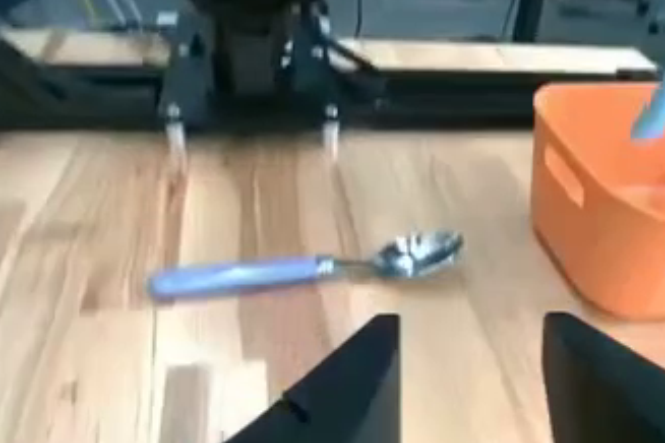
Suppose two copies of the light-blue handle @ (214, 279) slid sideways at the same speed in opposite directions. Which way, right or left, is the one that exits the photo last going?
right
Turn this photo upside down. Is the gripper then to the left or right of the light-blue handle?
left
